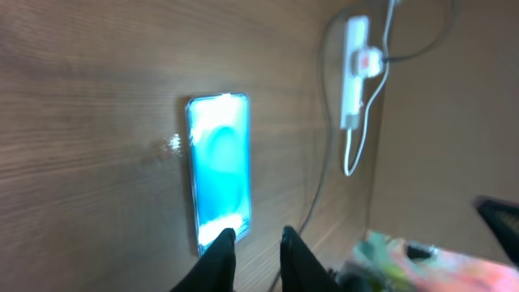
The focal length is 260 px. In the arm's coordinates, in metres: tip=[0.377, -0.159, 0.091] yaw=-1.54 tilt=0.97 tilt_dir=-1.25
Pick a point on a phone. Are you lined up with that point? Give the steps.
Phone: pixel (216, 113)
Spot straight below the gripper: (106, 176)
Gap right in the picture ≈ 0.091 m
Gap up in the picture ≈ 0.032 m
Picture right, in the arm's axes = (cos(yaw), sin(yaw)) = (cos(-1.54), sin(-1.54)) = (0.031, -1.000)
Picture up, in the arm's axes = (-sin(yaw), cos(yaw)) = (1.000, 0.031)
Move = gap right · picture right + gap up · picture up = 0.091 · (0.031, -1.000) + 0.032 · (1.000, 0.031) = (0.035, -0.090) m
Target = tip + move = (0.377, -0.159) + (0.035, -0.090) = (0.412, -0.249) m
Distance to move = √(0.035² + (-0.090)²) = 0.097 m
Lined up (within 0.02 m)? 0.097 ≥ 0.02, so no
